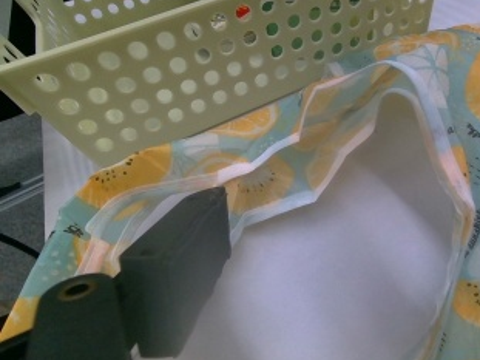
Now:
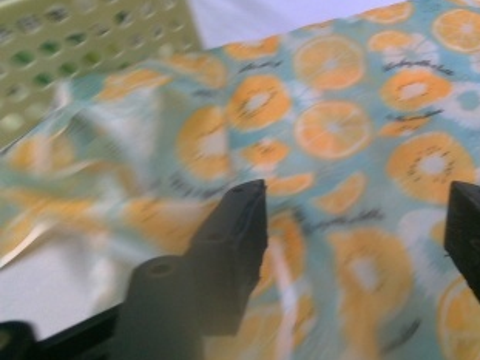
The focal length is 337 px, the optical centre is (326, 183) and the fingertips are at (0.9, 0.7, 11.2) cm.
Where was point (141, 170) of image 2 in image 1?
[441, 116]
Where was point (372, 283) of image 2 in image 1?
out of view
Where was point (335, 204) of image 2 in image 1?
out of view
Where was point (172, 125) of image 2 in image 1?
[457, 80]
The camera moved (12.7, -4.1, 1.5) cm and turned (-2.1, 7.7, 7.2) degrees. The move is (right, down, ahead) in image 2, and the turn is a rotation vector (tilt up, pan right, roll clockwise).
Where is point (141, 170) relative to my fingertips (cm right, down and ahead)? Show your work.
Match in image 1: (441, 116)
Lens distortion: small
Without the rotation = (441, 116) rotated by (2.1, -7.7, -7.2) degrees = (384, 95)
Shift in x = 384 - 141 = 243 px
Pixels from centre = 384 - 326 = 58 px
Depth = (focal length · move right - pixels from centre · move ahead) / shift = (337 · 12.7 - 58 · 1.5) / 243 = (4279.9 - 87) / 243 = 4192.9 / 243 = 17.3 cm
Right of the camera = (x - centre x) · depth / focal length = (141 - 326) · 17.3 / 337 = -9.5 cm
Down from the camera = (y - centre y) · depth / focal length = (170 - 183) · 17.3 / 337 = -0.7 cm
Offset = (right, down, depth) - fingertips = (-9.5, -0.7, 17.3) - (0.9, 0.7, 11.2) = (-10.4, -1.4, 6.1) cm
Would the fingertips close on that exact spot? no
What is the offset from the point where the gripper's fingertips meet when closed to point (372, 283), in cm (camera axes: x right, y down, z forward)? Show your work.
Match in image 1: out of view, so can't triangulate
Depth by eye ≈ 15.0 cm
Right of the camera = (x - centre x) · depth / focal length = (372 - 326) · 15.0 / 337 = 2.0 cm
Down from the camera = (y - centre y) · depth / focal length = (283 - 183) · 15.0 / 337 = 4.5 cm
Offset = (right, down, depth) - fingertips = (2.0, 4.5, 15.0) - (0.9, 0.7, 11.2) = (1.1, 3.8, 3.8) cm
Would the fingertips close on that exact spot? no
